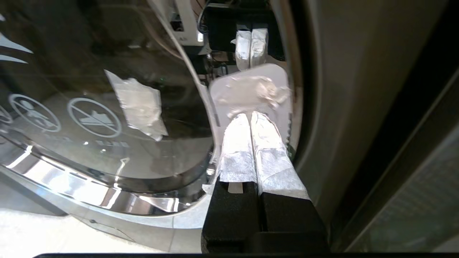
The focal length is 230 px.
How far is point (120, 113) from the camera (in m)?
0.223
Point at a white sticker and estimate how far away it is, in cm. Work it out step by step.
Location: (96, 118)
Opposite edges: (67, 104), (120, 130)
Size in the image = √((120 - 67)² + (130 - 104)²) = 59 px
Physical size ≈ 5.7 cm
Distance = focal length · physical size / size in the image = 230 · 5.7 / 59 = 22.2 cm
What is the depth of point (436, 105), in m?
0.155
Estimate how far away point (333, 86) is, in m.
0.154
